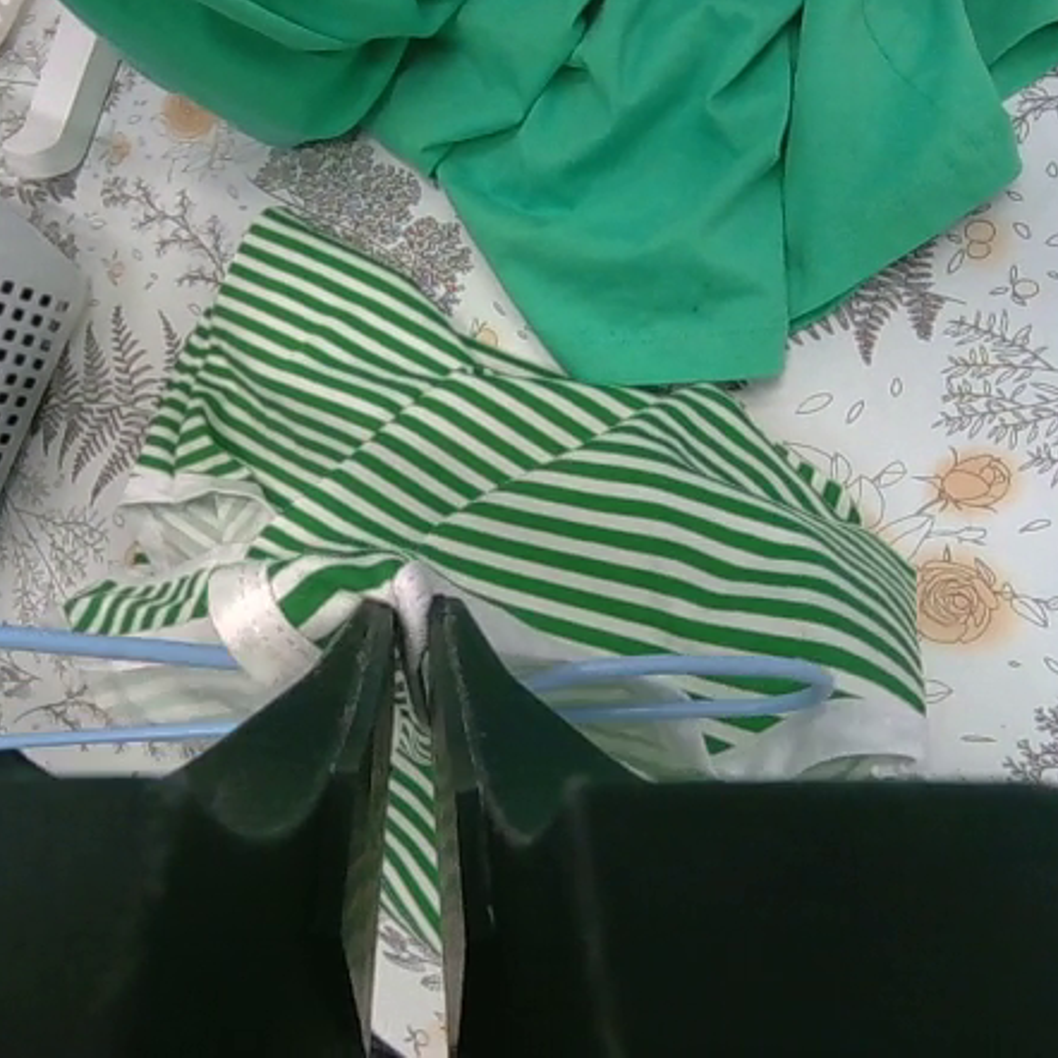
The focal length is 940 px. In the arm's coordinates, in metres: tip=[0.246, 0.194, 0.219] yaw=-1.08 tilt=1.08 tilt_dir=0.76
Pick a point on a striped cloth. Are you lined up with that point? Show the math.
Striped cloth: at (470, 494)
Where the gripper would land if lowered straight down: (411, 615)
Gap right in the picture ≈ -0.059 m, after correcting for the viewing angle (in raw pixels, the point is right of the landing spot)
Gap up in the picture ≈ 0.044 m
Picture right, in the arm's axes = (cos(yaw), sin(yaw)) = (cos(-1.08), sin(-1.08)) = (0.471, -0.882)
Picture up, in the arm's axes = (-sin(yaw), cos(yaw)) = (0.882, 0.471)
Move = gap right × picture right + gap up × picture up = -0.059 × (0.471, -0.882) + 0.044 × (0.882, 0.471) = (0.011, 0.073) m
Target = tip + move = (0.246, 0.194) + (0.011, 0.073) = (0.257, 0.267) m
Length of the move = √(0.011² + 0.073²) = 0.074 m
Lined up (within 0.02 m)? 0.074 ≥ 0.02, so no
